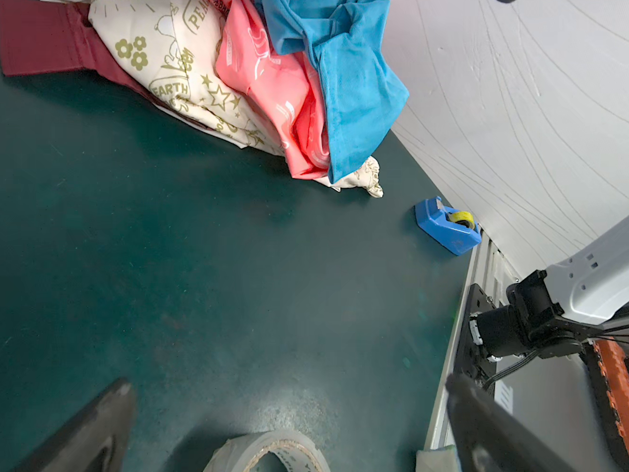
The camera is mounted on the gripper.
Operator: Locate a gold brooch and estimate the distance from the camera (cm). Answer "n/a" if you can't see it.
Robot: n/a
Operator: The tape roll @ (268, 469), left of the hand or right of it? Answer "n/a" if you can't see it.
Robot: Left, I think.
